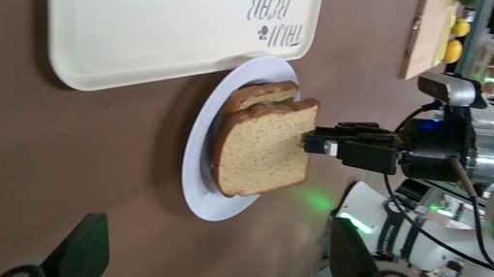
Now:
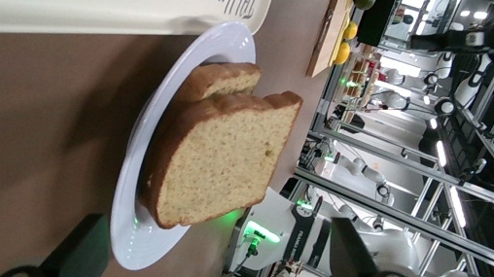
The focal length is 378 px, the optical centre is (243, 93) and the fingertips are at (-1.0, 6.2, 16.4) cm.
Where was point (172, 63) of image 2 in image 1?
[212, 90]
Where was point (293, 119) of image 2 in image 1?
[315, 117]
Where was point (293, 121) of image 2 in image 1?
[315, 119]
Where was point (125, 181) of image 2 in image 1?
[191, 163]
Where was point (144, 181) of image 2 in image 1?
[209, 165]
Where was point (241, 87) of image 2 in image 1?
[280, 100]
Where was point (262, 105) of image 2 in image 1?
[283, 110]
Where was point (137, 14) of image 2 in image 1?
[191, 62]
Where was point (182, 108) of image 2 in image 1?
[226, 117]
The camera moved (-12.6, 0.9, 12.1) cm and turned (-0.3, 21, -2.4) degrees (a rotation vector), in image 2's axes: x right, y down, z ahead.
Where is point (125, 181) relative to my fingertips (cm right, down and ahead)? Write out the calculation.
Same point in image 1: (191, 163)
Lens distortion: small
Corrected for the turn = (191, 163) rotated by (0.3, -21, 2.4) degrees = (32, 164)
Shift in x = 32 - 125 = -93 px
Pixels from centre = 32 - 243 = -211 px
Depth = (focal length * move right - pixels from centre * move ahead) / shift = (378 * (-12.6) - (-211) * 12.1) / (-93) = (-4762.8 - (-2553.1)) / (-93) = -2209.7 / (-93) = 23.8 cm
Right of the camera = (x - centre x) * depth / focal length = (125 - 243) * 23.8 / 378 = -7.4 cm
Down from the camera = (y - centre y) * depth / focal length = (181 - 93) * 23.8 / 378 = 5.5 cm
From the fingertips = (right, down, depth) - fingertips = (-7.4, 5.5, 23.8) - (-1.0, 6.2, 16.4) = (-6.4, -0.7, 7.4) cm
Is that point where the fingertips would close? no
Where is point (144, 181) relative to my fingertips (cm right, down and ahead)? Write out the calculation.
Same point in image 1: (209, 165)
Lens distortion: small
Corrected for the turn = (209, 165) rotated by (0.3, -21, 2.4) degrees = (54, 166)
Shift in x = 54 - 144 = -90 px
Pixels from centre = 54 - 243 = -189 px
Depth = (focal length * move right - pixels from centre * move ahead) / shift = (378 * (-12.6) - (-189) * 12.1) / (-90) = (-4762.8 - (-2286.9)) / (-90) = -2475.9 / (-90) = 27.5 cm
Right of the camera = (x - centre x) * depth / focal length = (144 - 243) * 27.5 / 378 = -7.2 cm
Down from the camera = (y - centre y) * depth / focal length = (181 - 93) * 27.5 / 378 = 6.4 cm
From the fingertips = (right, down, depth) - fingertips = (-7.2, 6.4, 27.5) - (-1.0, 6.2, 16.4) = (-6.2, 0.2, 11.1) cm
Is that point where the fingertips would close? no
